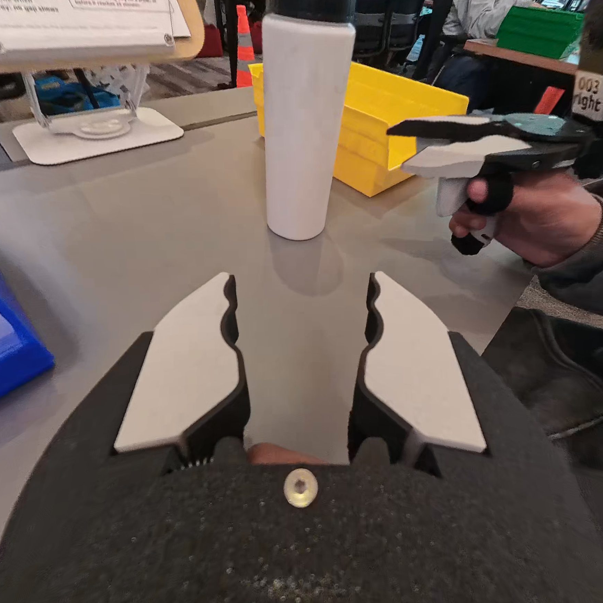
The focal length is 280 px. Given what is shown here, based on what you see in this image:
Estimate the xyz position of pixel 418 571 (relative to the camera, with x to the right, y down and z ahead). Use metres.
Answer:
(0.017, 0.039, 0.041)

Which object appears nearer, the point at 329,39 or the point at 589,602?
the point at 589,602

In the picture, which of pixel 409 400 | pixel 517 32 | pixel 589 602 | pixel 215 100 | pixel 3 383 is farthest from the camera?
pixel 517 32

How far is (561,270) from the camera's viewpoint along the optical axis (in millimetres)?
266

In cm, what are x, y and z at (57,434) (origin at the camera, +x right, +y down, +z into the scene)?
(-5.3, 2.9, 6.3)

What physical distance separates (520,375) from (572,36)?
5.226ft

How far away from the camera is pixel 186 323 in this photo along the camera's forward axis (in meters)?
0.093

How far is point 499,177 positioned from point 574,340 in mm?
246

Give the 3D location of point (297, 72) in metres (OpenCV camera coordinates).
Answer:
(-0.002, -0.172, 0.204)

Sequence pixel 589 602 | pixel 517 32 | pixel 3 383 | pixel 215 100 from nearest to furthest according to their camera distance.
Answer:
pixel 589 602 → pixel 3 383 → pixel 215 100 → pixel 517 32

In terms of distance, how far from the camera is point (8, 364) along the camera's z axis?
172 millimetres

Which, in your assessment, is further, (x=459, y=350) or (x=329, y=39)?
(x=329, y=39)

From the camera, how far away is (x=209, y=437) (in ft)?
0.221

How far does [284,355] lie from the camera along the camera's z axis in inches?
9.19

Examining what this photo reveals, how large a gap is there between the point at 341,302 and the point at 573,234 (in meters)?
0.210

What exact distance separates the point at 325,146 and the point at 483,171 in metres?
0.131

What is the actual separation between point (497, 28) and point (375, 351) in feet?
6.475

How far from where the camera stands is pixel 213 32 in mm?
3457

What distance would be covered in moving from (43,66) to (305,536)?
51.2 centimetres

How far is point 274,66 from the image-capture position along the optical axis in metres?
0.209

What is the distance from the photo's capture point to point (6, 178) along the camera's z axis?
1.204 feet

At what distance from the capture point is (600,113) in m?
0.201
